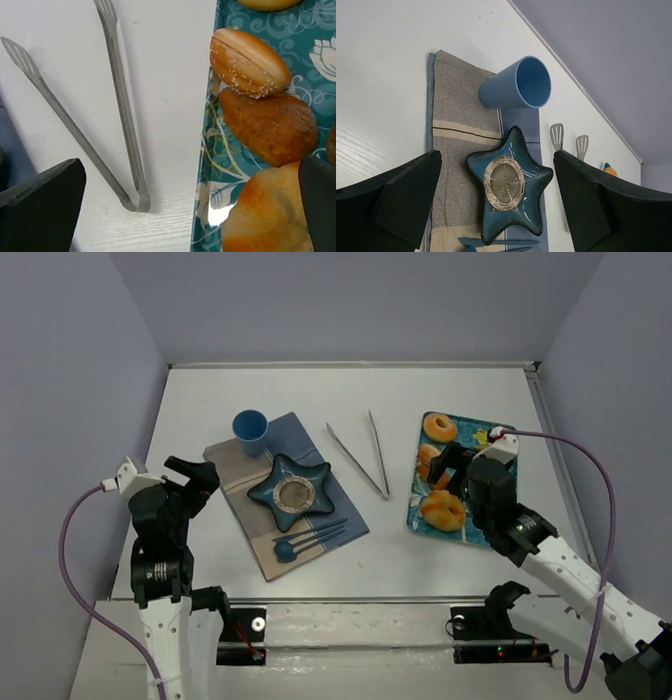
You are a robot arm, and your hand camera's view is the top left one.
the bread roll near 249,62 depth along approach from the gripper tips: 146 mm
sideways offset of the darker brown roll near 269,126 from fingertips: 59 mm right
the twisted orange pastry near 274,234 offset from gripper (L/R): 54 mm right
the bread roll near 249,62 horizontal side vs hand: right
